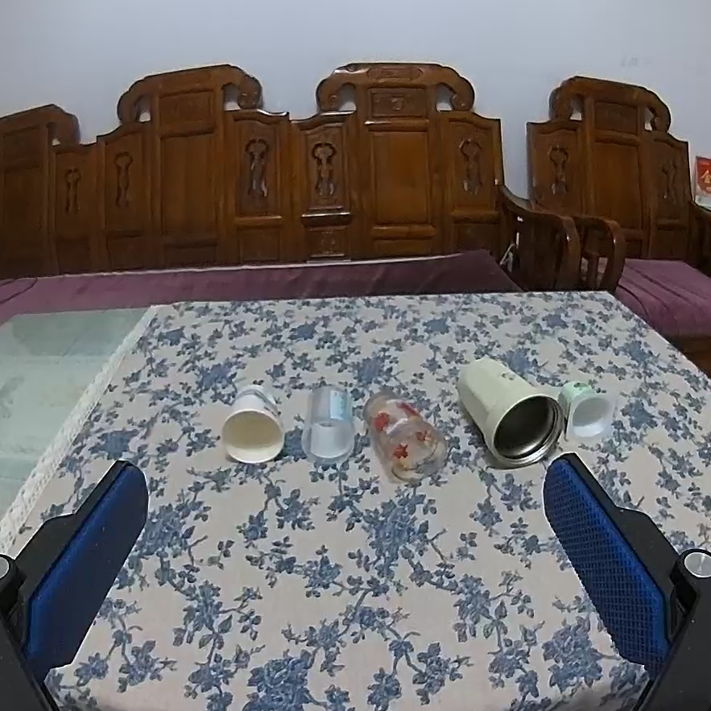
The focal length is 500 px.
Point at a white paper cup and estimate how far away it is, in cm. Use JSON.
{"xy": [254, 436], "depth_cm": 53.9}
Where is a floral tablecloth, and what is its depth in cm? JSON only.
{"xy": [349, 565], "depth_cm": 41.0}
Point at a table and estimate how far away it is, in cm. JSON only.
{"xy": [26, 388], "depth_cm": 69.5}
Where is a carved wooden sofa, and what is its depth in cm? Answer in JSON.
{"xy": [268, 211], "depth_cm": 158.7}
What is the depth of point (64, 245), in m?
1.609
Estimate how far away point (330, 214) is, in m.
1.588
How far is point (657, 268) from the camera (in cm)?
144.3
